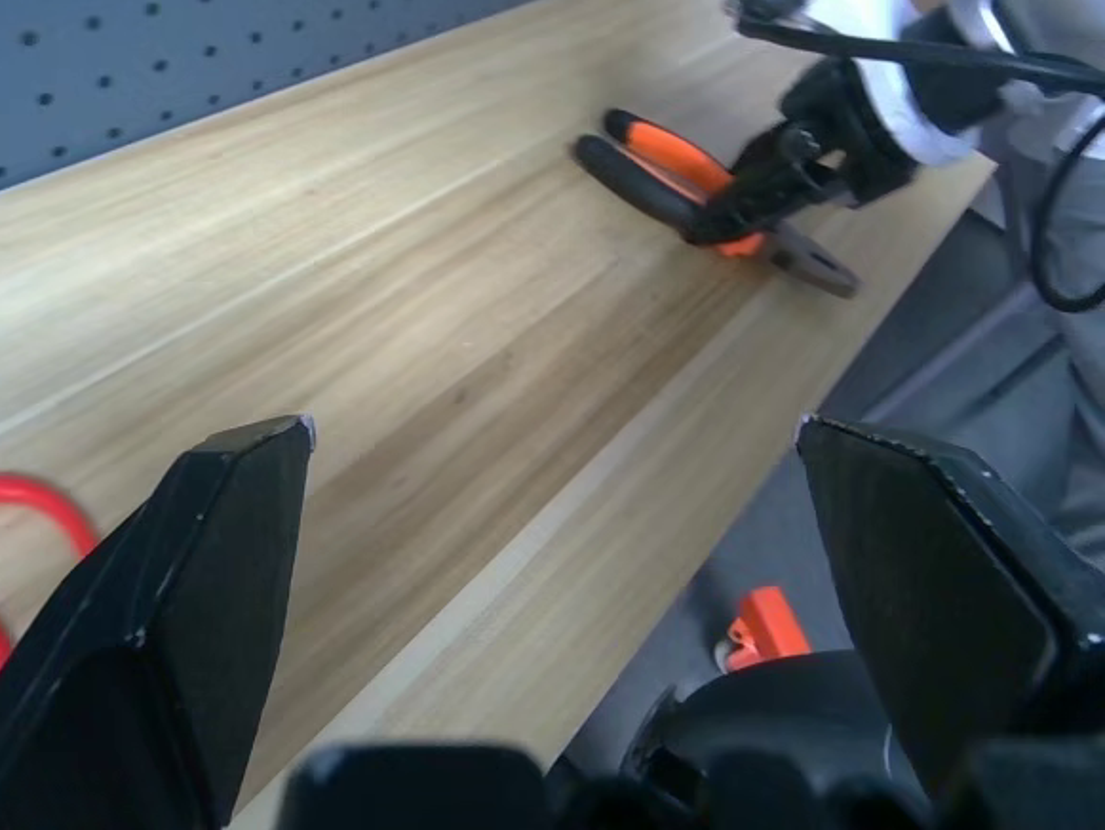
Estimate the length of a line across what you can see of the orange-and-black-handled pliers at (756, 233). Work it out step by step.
Physical size ~ 15.6 cm
Edge pixels: (604, 137), (851, 294)
Size in pixels = sqrt((851 - 604)**2 + (294 - 137)**2) = 293 px
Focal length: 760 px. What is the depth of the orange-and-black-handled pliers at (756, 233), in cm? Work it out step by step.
Distance = focal length * physical size / size in pixels = 760 * 15.6 / 293 = 40.5 cm
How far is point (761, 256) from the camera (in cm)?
38.0
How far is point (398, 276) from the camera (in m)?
0.32
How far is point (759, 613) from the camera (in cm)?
84.2
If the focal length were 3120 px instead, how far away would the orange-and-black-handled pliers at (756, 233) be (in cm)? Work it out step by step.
Distance = focal length * physical size / size in pixels = 3120 * 15.6 / 293 = 166.1 cm
